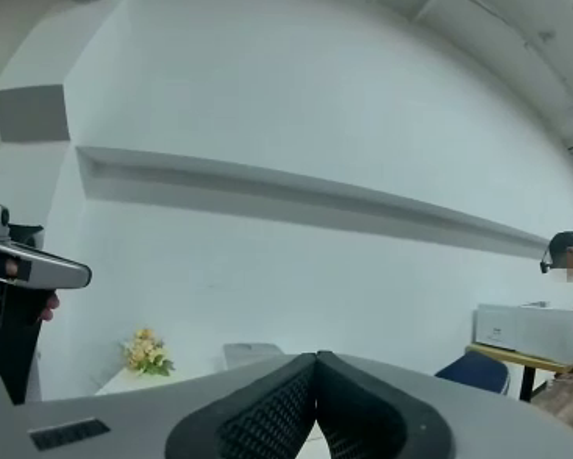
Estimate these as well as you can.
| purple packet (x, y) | Purple packet not visible. |
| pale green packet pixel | No pale green packet in this image. |
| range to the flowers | 64 cm. |
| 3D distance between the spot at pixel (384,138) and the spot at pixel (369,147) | 12 cm. |
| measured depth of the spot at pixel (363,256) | 103 cm. |
